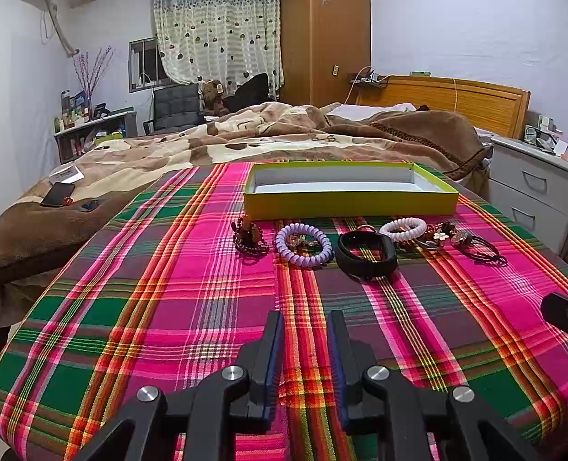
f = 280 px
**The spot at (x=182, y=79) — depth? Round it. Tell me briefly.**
Around 2.30 metres.

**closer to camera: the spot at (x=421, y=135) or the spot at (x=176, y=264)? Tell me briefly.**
The spot at (x=176, y=264) is nearer.

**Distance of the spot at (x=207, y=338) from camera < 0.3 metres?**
Yes

